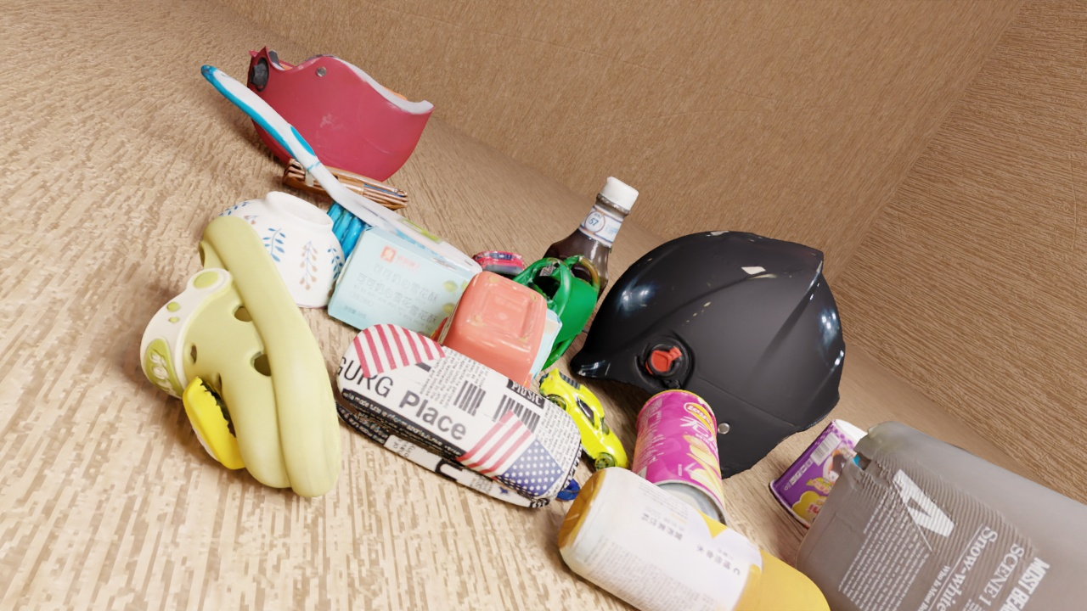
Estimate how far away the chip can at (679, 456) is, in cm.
60.4
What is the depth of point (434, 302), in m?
0.607
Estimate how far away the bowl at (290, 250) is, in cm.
63.0
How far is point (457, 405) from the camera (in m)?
0.447
